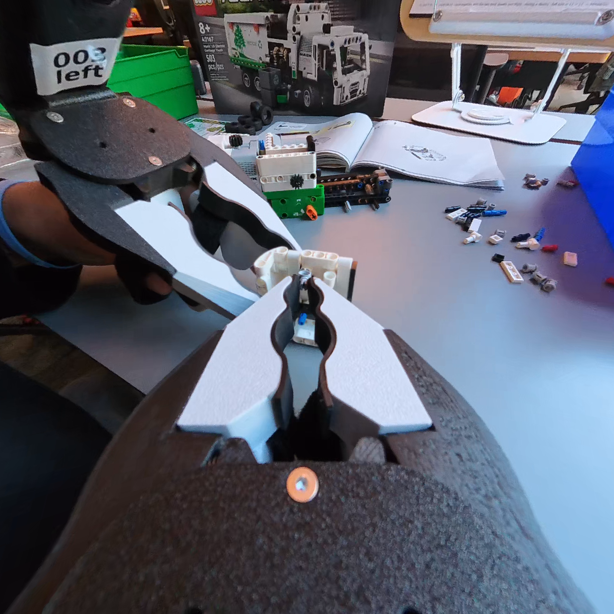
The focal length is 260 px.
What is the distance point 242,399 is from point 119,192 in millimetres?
124

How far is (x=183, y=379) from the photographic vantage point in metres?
0.076

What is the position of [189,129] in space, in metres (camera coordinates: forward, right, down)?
(0.165, -0.075, -0.113)

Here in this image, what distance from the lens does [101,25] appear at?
107 mm

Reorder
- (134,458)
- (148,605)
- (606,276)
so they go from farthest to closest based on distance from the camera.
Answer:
(606,276)
(134,458)
(148,605)

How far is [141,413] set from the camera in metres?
0.067

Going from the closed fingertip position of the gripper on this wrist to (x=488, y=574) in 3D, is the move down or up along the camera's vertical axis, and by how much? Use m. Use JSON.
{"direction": "down", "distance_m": 0.056}

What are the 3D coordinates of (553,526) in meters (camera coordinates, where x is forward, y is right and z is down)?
(0.116, 0.111, 0.099)

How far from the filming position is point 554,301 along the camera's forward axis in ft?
0.654

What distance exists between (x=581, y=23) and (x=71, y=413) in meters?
0.621

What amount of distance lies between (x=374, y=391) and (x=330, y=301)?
0.048 meters

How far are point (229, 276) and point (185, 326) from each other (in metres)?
0.082

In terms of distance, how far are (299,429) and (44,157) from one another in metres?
0.187

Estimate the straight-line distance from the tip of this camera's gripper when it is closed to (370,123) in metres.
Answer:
0.429

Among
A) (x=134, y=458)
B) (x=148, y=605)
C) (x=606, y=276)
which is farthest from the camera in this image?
(x=606, y=276)

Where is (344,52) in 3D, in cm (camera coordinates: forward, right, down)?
(45.2, 6.6, -44.6)

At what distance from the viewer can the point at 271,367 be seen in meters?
0.080

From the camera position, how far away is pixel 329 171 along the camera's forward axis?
1.184 feet

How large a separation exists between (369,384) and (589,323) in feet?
0.707

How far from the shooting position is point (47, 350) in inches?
40.64

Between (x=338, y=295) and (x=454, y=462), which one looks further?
(x=338, y=295)

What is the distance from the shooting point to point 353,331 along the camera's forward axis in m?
0.094

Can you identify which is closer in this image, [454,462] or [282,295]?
[454,462]

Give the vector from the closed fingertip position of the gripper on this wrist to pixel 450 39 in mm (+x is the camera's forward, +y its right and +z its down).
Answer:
(224, 210, -376)

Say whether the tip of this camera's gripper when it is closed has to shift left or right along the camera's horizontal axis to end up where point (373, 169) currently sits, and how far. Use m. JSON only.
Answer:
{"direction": "right", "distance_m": 0.093}

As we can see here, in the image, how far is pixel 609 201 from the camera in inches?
10.00
